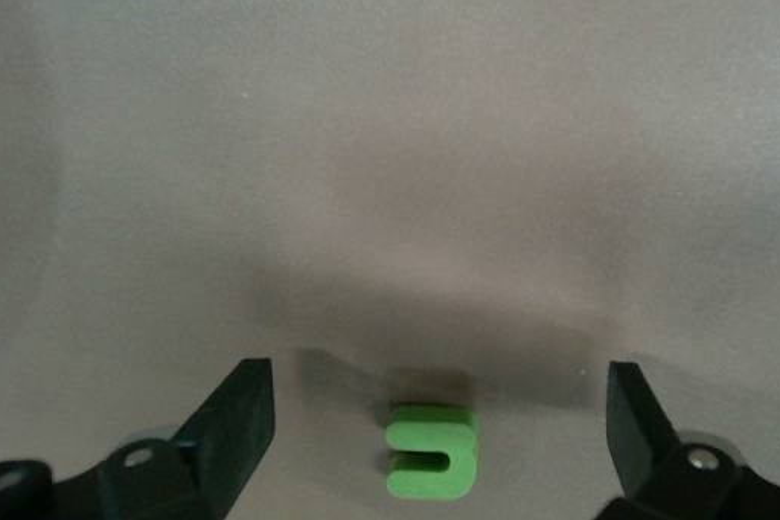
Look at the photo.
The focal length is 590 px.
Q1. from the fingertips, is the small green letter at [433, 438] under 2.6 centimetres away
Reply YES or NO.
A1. YES.

